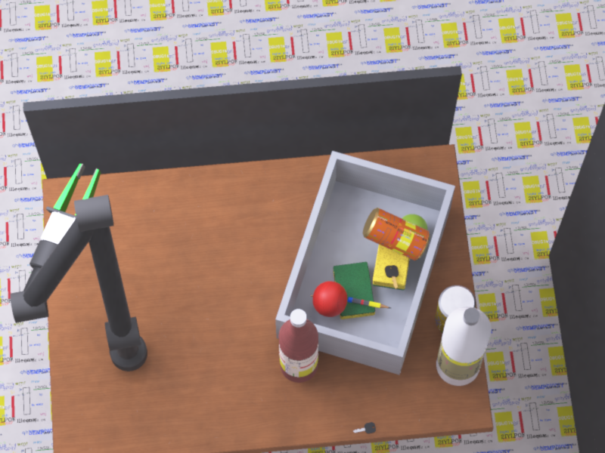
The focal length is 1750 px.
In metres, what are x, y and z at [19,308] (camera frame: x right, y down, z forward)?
(-0.526, 0.153, 3.259)

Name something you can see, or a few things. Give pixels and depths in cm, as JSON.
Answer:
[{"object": "pencil", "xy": [367, 303], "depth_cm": 353.7}, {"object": "bottle", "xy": [299, 347], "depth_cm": 333.3}]

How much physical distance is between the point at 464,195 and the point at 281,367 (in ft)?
3.832

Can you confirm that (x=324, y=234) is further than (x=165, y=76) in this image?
No

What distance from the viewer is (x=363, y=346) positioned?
3428 mm

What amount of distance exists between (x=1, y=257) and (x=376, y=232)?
132.7cm

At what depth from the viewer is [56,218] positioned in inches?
130.76

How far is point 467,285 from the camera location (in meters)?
3.597

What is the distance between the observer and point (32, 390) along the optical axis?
4316 millimetres

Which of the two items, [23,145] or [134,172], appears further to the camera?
[23,145]

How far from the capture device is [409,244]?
11.451ft

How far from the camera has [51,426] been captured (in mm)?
4282

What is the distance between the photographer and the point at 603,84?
4.623m

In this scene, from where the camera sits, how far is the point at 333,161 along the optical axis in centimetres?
356.9

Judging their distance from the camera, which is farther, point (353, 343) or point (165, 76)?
point (165, 76)

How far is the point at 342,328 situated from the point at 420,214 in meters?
0.300

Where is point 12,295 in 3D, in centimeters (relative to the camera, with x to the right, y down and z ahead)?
(-54.1, 12.9, 327.0)

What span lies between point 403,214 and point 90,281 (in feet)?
2.174
